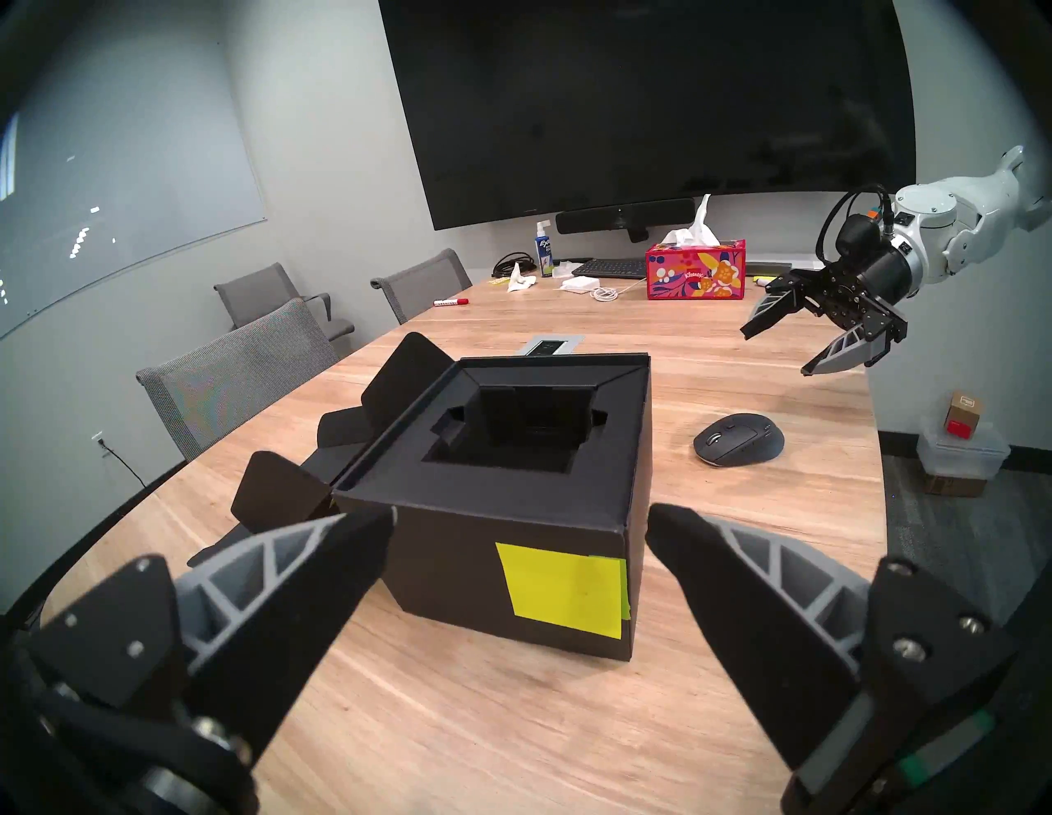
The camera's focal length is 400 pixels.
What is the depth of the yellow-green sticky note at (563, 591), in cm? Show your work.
True span ≈ 8.0 cm
Edge pixels: (506, 584), (628, 600)
Apparent span = √((628 - 506)² + (600 - 584)²) = 123 px
Depth = focal length × true span / apparent span = 400 × 8.0 / 123 = 26.0 cm
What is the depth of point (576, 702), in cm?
26.7
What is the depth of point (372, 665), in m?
0.32
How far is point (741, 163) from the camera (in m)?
1.02
